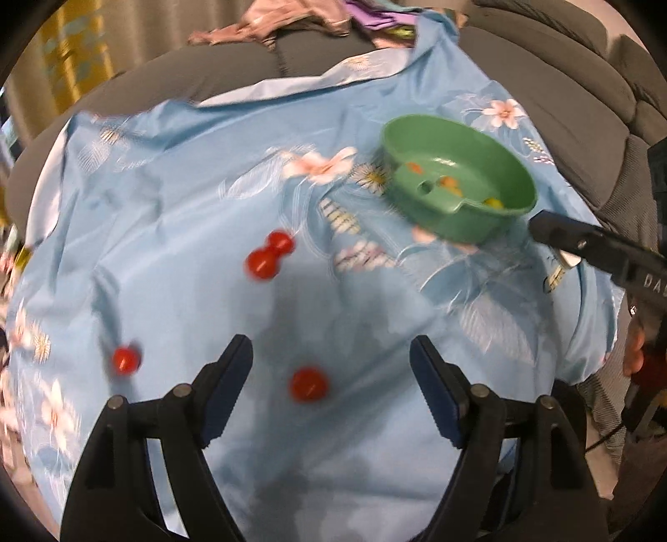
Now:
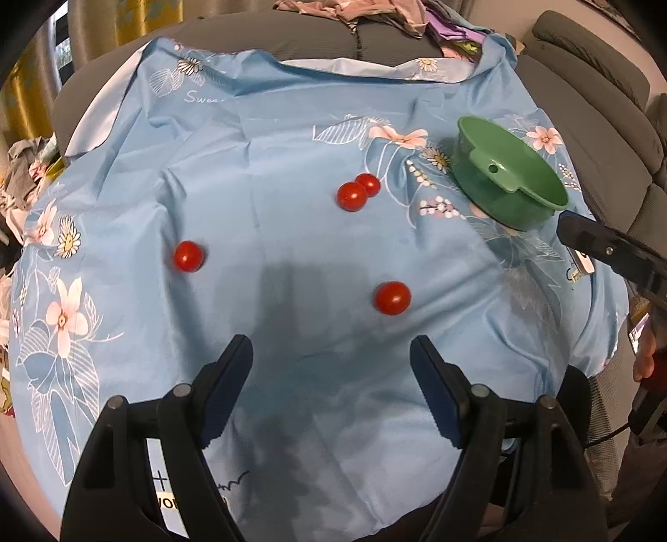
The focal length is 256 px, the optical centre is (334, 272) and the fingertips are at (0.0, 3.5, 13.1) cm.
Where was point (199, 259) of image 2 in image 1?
[134, 361]
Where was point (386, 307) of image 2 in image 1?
[303, 396]
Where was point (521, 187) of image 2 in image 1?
[465, 202]
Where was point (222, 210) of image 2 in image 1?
[149, 302]
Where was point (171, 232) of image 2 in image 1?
[109, 337]
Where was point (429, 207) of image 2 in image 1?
[348, 258]
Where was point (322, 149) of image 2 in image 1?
[234, 206]
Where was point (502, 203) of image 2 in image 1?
[448, 222]
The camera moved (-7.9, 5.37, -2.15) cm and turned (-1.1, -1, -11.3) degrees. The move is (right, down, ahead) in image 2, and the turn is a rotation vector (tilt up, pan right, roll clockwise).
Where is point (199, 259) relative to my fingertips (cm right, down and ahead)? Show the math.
Match in image 1: (134, 361)
Lens distortion: too large to triangulate
Depth by eye: about 20.0 cm
Right of the camera: about -11.8 cm
Down from the camera: about -1.2 cm
Offset = (right, down, depth) - fingertips = (-11.8, -1.2, 20.0) - (0.0, 3.5, 13.1) = (-11.8, -4.7, 6.9) cm
Is that point where the fingertips would close? no
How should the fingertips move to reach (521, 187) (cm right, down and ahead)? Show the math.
Match in image 1: (465, 202)
Lens distortion: too large to triangulate
Depth by eye: about 21.7 cm
Right of the camera: about 20.8 cm
Down from the camera: about -9.4 cm
Offset = (right, down, depth) - fingertips = (20.8, -9.4, 21.7) - (0.0, 3.5, 13.1) = (20.8, -12.9, 8.6) cm
Is that point where the fingertips would close? no
